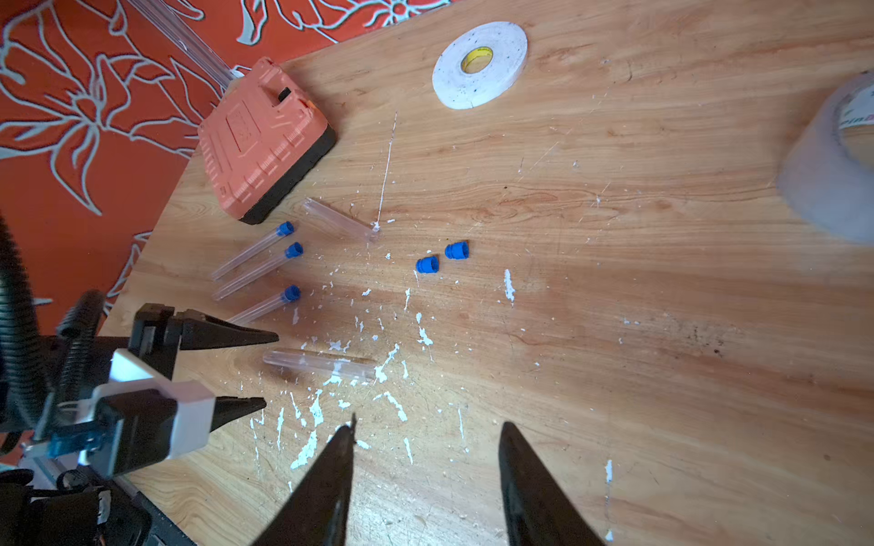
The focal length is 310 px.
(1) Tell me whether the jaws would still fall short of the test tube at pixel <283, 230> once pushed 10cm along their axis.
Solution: yes
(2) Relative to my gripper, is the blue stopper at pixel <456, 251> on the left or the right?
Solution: right
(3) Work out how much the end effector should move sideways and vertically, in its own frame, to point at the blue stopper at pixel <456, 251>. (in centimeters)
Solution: right 2.6cm / down 3.2cm
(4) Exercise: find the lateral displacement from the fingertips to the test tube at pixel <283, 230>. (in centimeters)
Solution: left 20.2cm
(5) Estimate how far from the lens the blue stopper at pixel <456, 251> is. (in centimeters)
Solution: 29.7cm
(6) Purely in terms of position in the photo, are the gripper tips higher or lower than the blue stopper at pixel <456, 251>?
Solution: lower
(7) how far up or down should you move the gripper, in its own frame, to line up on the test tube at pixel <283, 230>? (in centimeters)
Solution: down 6.0cm
